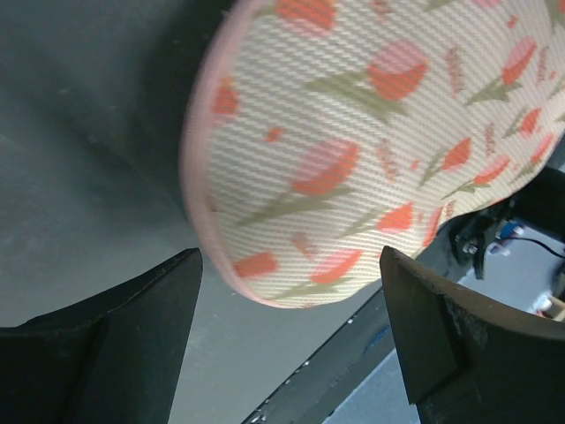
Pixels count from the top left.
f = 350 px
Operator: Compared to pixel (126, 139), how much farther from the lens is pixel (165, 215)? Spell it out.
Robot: twenty-five millimetres
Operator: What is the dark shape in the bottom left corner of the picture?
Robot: One of your gripper's fingers.
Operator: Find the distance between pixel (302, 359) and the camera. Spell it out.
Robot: two hundred ninety-six millimetres
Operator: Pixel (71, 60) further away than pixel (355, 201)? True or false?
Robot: false
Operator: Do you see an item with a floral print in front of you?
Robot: Yes, there is a pale item with a floral print in view.
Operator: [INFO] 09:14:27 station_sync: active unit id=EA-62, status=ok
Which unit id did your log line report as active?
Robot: The log line reported the active unit id as EA-62.
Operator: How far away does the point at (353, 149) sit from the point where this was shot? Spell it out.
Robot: one hundred thirty-one millimetres
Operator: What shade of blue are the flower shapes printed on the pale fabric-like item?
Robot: They're not blue; they're orange-red.
